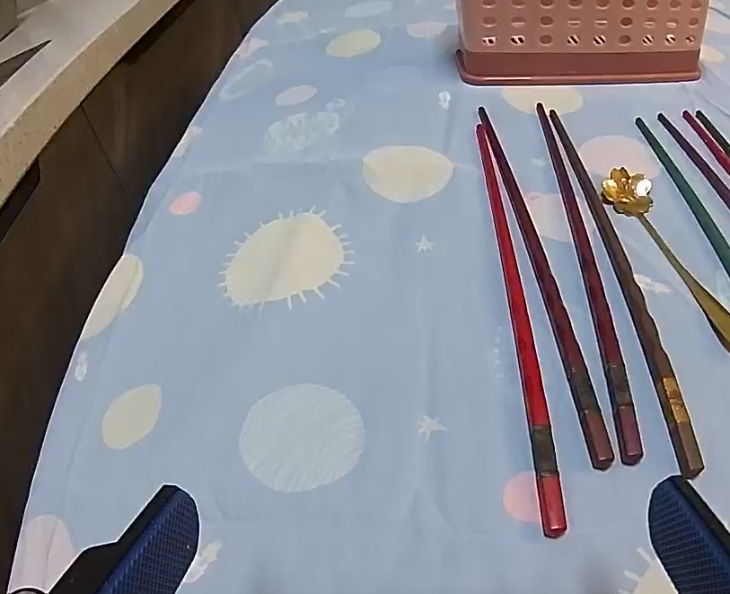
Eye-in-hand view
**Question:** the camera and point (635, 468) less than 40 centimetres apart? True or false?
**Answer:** True

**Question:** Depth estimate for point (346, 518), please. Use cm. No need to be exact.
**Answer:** Point (346, 518) has a depth from the camera of 18 centimetres.

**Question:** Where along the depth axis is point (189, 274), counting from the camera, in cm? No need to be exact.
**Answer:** Point (189, 274) sits 28 centimetres from the camera.

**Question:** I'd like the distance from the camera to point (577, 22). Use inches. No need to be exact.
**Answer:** Point (577, 22) appears at a camera distance of 13 inches.

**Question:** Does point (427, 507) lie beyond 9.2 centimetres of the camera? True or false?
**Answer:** True

